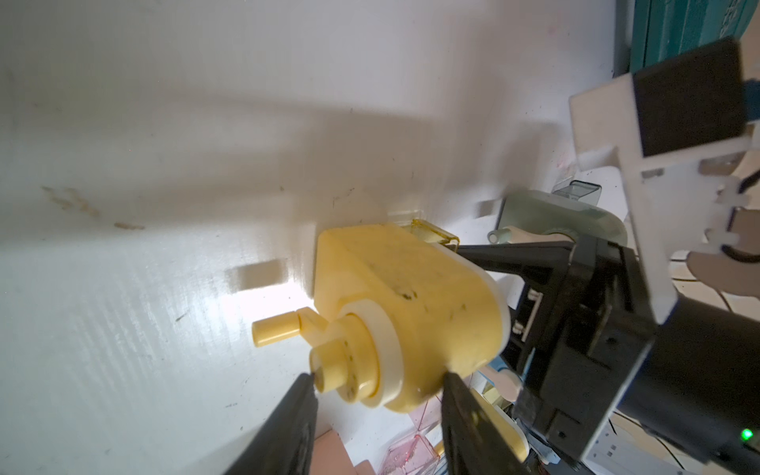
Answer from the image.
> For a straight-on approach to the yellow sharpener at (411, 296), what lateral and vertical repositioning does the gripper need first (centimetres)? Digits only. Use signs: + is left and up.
(-1.2, 2.5)
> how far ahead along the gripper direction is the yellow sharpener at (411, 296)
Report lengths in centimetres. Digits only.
1.6
